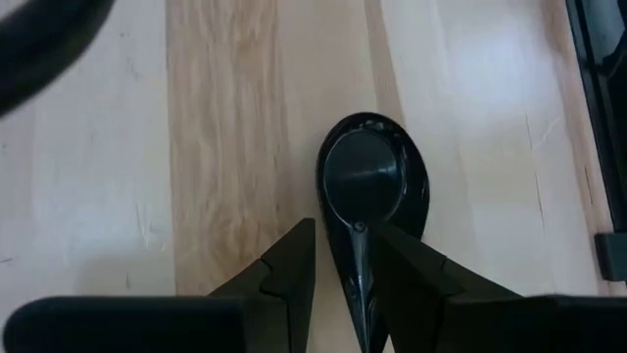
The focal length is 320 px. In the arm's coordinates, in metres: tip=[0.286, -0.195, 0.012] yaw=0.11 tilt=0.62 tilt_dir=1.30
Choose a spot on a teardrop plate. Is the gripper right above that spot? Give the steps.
Teardrop plate: pixel (364, 191)
Spot straight below the gripper: (336, 236)
Error right in the picture: about 0.012 m
Error up in the picture: about 0.018 m
Picture right, in the arm's axes = (cos(yaw), sin(yaw)) = (cos(0.11), sin(0.11)) = (0.994, 0.110)
Picture up, in the arm's axes = (-sin(yaw), cos(yaw)) = (-0.110, 0.994)
Move = error right * picture right + error up * picture up = 0.012 * (0.994, 0.110) + 0.018 * (-0.110, 0.994) = (0.010, 0.019) m
Target = tip + move = (0.286, -0.195) + (0.010, 0.019) = (0.296, -0.176) m
Length of the move = sqrt(0.010^2 + 0.019^2) = 0.021 m
Lined up (within 0.02 m)? 0.021 >= 0.02, so no
